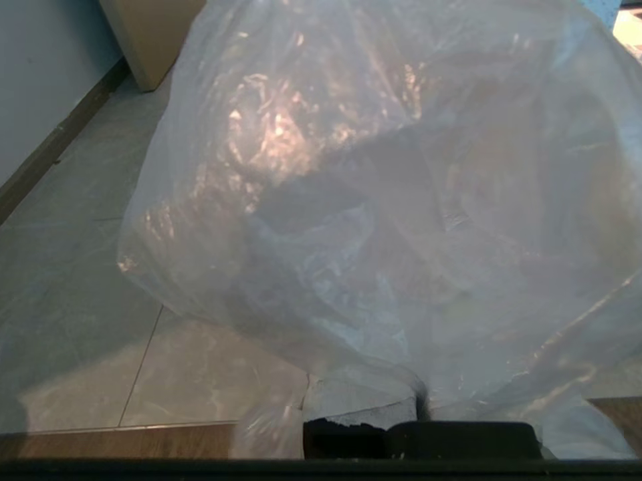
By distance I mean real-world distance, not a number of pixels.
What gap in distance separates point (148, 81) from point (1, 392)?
131.7 cm

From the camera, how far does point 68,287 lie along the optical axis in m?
1.093

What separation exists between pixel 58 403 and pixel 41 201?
0.741 metres

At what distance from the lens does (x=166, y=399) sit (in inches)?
32.98

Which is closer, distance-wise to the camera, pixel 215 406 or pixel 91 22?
pixel 215 406

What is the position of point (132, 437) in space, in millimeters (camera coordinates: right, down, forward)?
(-337, 354, 801)

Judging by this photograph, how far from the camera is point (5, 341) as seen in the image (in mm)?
999

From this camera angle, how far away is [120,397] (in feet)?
2.816

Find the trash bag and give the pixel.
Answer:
[424,200]

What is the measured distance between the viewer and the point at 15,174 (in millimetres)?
1385

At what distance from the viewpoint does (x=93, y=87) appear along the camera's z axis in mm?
1786

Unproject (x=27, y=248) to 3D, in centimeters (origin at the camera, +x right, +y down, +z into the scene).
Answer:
(-78.2, 2.1, 122.1)

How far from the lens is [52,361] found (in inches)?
37.10

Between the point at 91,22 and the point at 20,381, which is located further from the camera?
the point at 91,22

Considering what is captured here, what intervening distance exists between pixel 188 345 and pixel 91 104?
1.272 m

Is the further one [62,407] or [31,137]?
[31,137]

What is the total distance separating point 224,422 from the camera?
785mm

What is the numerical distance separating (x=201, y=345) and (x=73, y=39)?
142.1 centimetres
